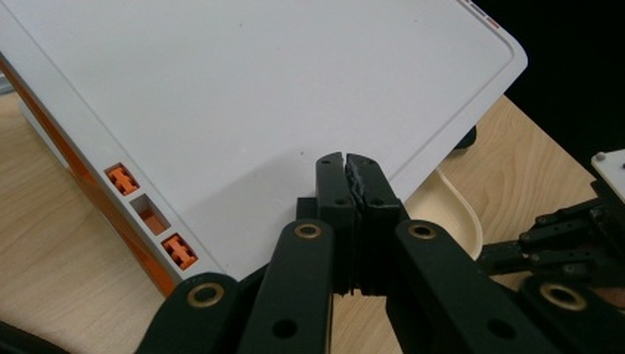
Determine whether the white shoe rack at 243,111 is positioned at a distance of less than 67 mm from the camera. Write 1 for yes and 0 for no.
0
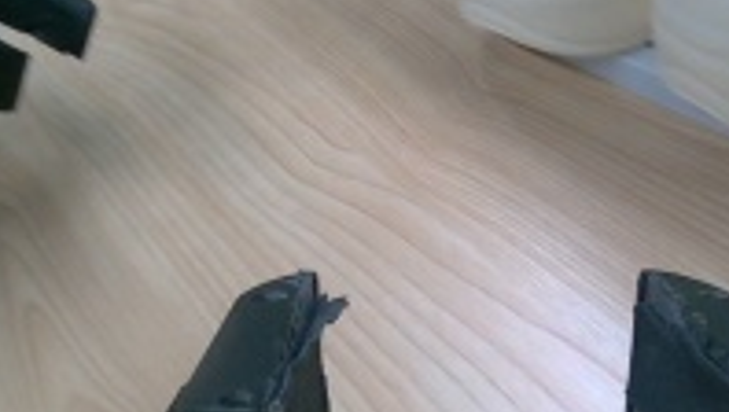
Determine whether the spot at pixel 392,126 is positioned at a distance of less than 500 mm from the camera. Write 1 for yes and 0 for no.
1
